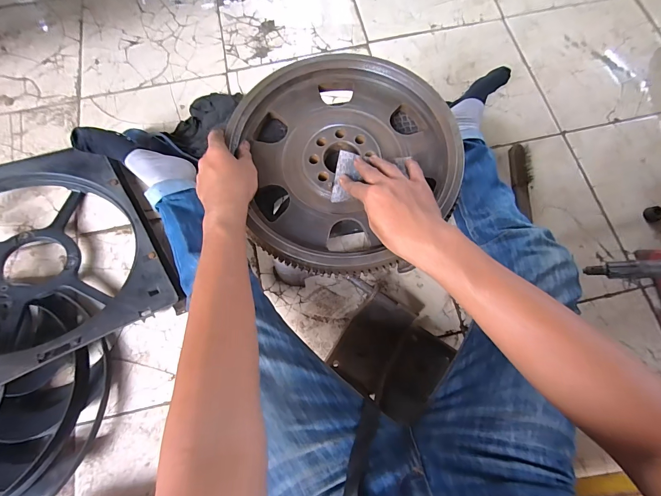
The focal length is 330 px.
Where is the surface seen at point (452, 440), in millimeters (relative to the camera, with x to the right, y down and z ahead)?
(152, 239, 408)

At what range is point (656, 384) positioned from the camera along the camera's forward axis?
0.773 ft

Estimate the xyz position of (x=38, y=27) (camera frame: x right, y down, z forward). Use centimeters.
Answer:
(-83.1, -62.9, 93.6)

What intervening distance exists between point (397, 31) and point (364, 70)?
0.580 metres

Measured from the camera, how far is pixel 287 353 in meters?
0.486

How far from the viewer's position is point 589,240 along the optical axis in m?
0.744

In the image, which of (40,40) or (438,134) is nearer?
(438,134)

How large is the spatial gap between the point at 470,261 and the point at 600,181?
73.7 cm

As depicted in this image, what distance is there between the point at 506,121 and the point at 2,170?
1.151 meters

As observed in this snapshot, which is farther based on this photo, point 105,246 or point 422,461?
point 105,246

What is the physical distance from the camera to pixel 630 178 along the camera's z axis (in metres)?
0.790

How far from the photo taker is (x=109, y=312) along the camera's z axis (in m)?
0.642

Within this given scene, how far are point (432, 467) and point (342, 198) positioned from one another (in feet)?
1.092

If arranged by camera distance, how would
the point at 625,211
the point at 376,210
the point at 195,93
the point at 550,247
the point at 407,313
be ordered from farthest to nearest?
1. the point at 195,93
2. the point at 625,211
3. the point at 407,313
4. the point at 550,247
5. the point at 376,210

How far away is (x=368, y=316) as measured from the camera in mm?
669

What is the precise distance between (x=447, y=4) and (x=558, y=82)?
0.379m

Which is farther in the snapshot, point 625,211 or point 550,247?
point 625,211

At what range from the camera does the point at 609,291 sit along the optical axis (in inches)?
27.92

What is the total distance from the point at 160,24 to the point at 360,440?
1.164 m

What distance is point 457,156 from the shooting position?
1.375ft

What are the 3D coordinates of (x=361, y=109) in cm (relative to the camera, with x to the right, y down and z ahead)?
(4.4, -19.9, 47.3)

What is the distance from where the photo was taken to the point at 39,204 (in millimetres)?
800

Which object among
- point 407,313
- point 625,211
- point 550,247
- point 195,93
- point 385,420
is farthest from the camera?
point 195,93
